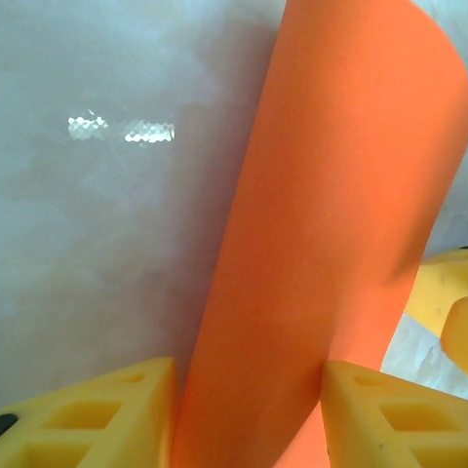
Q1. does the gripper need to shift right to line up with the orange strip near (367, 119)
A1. Yes

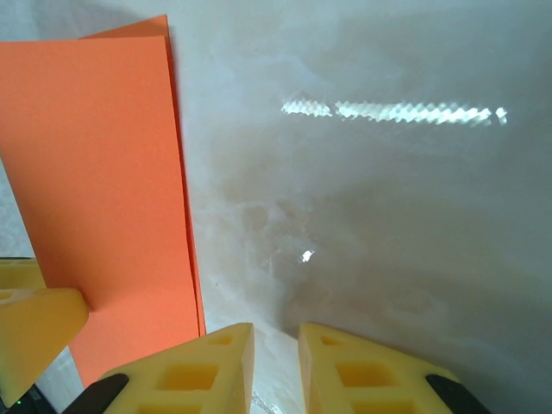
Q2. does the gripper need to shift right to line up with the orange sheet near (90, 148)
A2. No

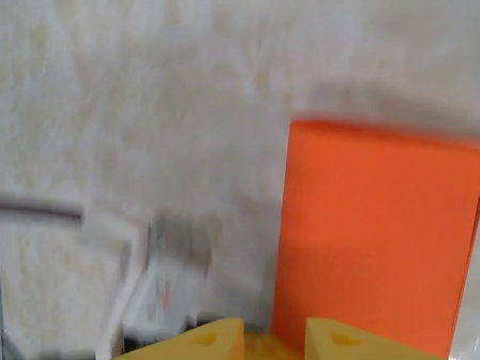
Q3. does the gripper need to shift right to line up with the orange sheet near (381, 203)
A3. Yes

